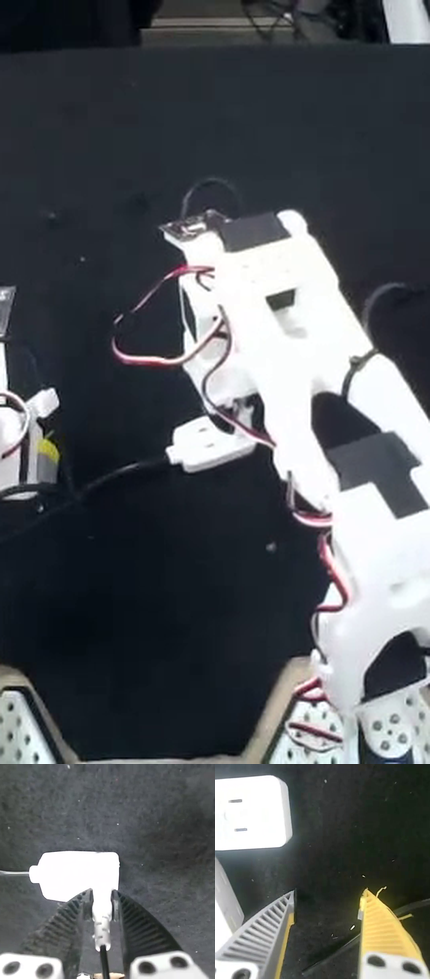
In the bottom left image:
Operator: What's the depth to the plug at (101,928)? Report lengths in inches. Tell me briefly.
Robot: About 4.5 in from the camera.
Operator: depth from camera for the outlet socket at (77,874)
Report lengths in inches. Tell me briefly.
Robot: It's about 5.0 in away.
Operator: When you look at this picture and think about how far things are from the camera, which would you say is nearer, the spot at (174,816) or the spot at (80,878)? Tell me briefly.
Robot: The spot at (174,816), I think.
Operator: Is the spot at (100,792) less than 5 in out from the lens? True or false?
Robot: true
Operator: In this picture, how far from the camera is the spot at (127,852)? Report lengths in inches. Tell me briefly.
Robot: Maybe 4.9 in.
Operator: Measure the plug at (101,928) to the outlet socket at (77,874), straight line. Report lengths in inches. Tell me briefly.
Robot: I get 1.4 in.
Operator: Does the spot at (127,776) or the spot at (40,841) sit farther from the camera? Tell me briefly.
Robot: The spot at (40,841) is the more distant one.
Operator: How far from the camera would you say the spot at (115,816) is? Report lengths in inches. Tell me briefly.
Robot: 4.3 in, roughly.
